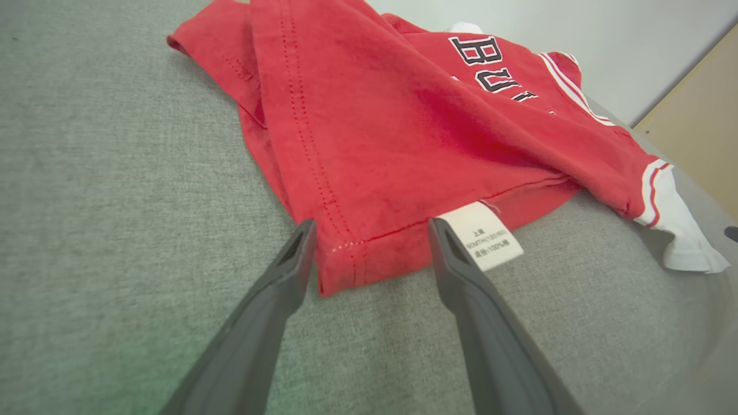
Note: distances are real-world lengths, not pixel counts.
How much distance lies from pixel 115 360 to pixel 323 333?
2.15 inches

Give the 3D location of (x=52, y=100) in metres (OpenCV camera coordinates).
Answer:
(-0.127, -0.040, 0.107)

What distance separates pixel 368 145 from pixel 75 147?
0.11 metres

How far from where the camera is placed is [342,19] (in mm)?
137

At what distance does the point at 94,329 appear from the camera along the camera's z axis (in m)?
0.07

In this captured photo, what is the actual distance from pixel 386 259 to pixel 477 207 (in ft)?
0.16

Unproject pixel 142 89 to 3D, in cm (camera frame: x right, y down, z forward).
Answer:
(-10.2, -5.0, 12.6)

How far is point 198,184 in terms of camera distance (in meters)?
0.10

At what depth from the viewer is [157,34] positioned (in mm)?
157

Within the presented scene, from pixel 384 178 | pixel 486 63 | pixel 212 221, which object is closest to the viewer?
pixel 212 221

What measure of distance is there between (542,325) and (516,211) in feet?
0.19

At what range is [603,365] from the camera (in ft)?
0.39

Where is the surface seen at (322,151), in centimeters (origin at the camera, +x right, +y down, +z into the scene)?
(-1.8, -2.0, 12.1)

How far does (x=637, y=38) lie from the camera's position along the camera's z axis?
0.74 meters

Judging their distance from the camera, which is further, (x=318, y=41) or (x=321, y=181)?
(x=318, y=41)

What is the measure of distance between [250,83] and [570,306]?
0.19m

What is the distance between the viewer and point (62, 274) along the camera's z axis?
0.250 feet

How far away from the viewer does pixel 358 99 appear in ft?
0.45

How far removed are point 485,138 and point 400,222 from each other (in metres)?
0.08

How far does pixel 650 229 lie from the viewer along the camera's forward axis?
194 mm

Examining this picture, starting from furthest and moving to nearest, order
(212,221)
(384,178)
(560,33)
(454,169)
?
(560,33) > (454,169) > (384,178) > (212,221)

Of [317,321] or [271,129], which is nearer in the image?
[317,321]

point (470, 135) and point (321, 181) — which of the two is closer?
point (321, 181)
